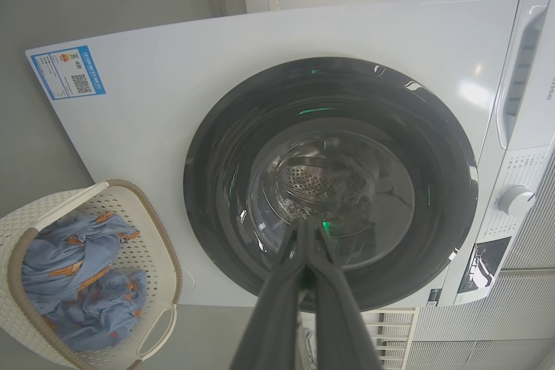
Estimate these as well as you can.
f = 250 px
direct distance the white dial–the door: 4.8 inches
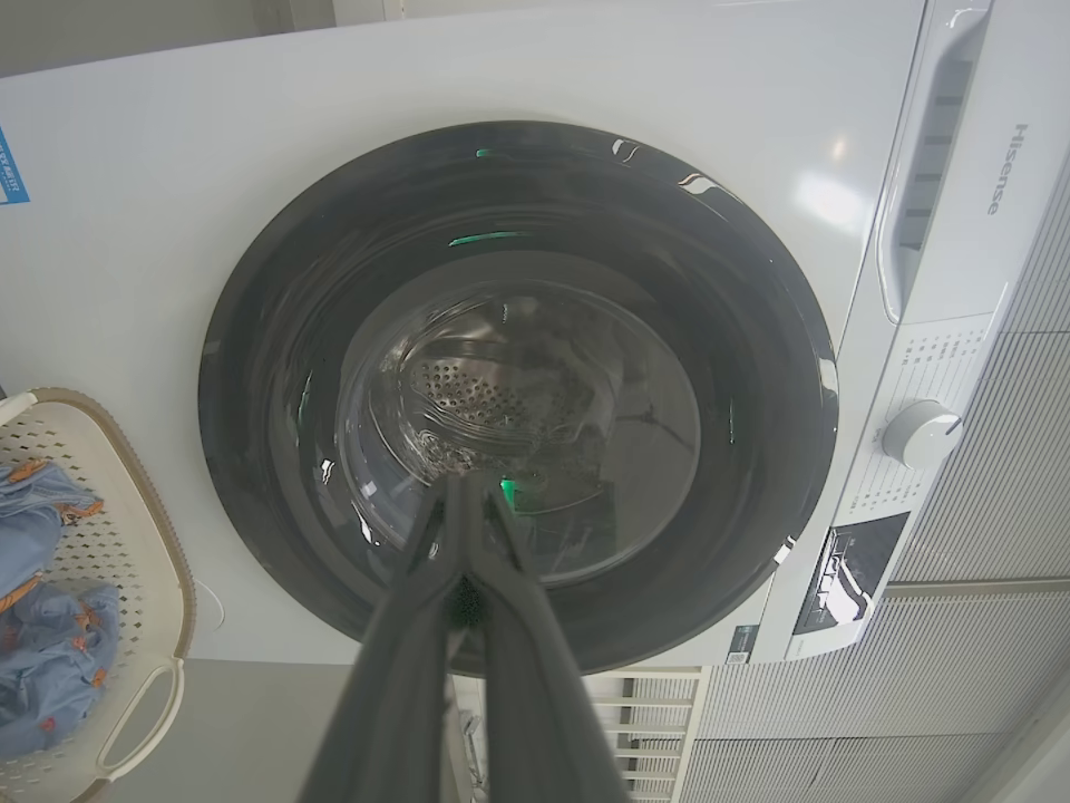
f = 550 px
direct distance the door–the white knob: 19.4 inches
